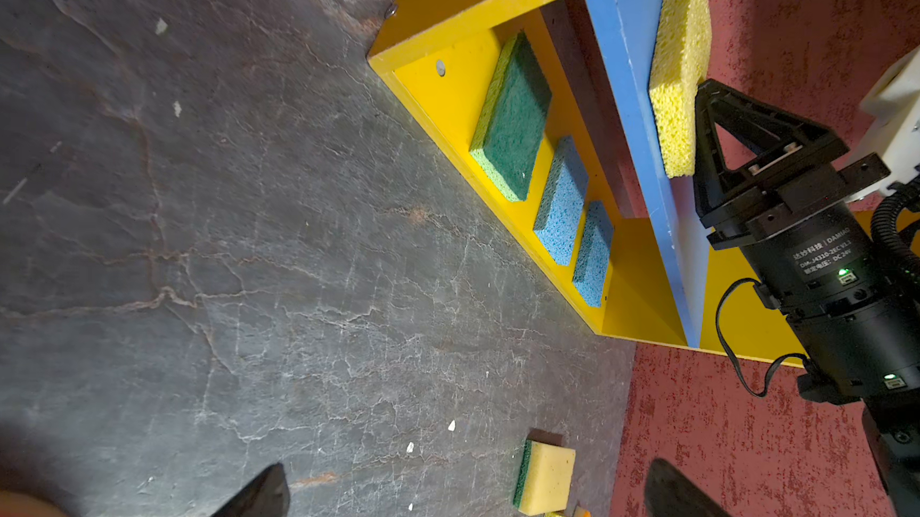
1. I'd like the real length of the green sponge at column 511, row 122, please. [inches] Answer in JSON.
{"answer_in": 4.7}
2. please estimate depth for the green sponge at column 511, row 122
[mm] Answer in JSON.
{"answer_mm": 298}
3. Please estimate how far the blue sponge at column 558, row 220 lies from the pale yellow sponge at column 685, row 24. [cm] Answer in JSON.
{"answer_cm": 20.9}
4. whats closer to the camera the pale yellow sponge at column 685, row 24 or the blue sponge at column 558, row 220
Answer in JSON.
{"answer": "pale yellow sponge"}
